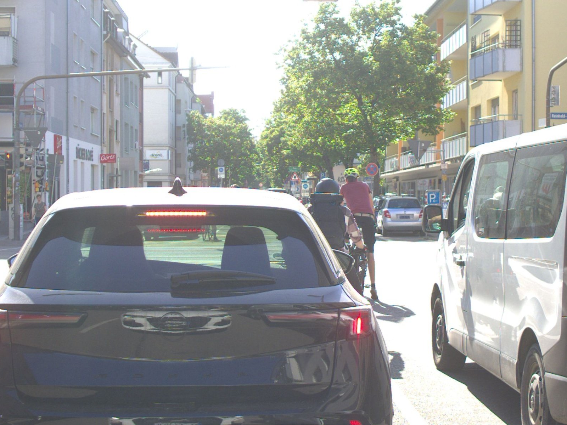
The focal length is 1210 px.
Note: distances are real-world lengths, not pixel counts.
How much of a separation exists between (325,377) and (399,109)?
5390 centimetres

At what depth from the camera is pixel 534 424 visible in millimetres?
7911

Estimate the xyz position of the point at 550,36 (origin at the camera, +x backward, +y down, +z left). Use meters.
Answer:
(-46.99, -6.75, -10.30)

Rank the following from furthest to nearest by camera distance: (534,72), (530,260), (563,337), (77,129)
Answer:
(77,129)
(534,72)
(530,260)
(563,337)

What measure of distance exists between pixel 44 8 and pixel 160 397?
44.0 m

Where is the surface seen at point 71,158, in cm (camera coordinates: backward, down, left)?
(-4599, -203, 807)

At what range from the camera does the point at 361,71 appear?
5405 cm

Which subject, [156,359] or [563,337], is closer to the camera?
[156,359]

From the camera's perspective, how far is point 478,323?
9061 millimetres

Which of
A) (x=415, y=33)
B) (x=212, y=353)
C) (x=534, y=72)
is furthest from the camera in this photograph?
(x=415, y=33)

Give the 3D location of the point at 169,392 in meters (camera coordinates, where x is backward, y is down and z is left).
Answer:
(-4.45, 0.66, 0.42)

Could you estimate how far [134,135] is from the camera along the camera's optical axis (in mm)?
73770

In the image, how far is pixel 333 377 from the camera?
4.71m

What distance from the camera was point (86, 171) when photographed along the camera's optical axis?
54964mm

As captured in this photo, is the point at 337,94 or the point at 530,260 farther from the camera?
the point at 337,94

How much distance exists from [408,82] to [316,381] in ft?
160

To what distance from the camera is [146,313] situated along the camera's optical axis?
447 cm

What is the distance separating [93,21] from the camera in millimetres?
56067

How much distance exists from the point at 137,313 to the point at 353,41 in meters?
53.8

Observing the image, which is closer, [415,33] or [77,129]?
[77,129]

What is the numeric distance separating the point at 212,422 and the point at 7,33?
1684 inches

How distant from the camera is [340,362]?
4580 mm

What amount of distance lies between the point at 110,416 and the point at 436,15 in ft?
226
